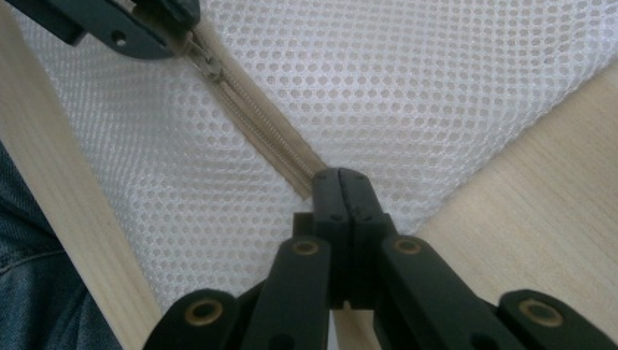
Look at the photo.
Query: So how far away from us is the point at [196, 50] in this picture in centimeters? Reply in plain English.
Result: From the lens, the point at [196, 50] is about 11.8cm away.
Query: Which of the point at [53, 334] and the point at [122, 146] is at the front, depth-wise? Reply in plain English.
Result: Of the point at [53, 334] and the point at [122, 146], nearest the camera position is the point at [122, 146].
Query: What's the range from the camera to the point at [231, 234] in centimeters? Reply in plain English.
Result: Looking through the camera, the point at [231, 234] is about 11.0cm away.
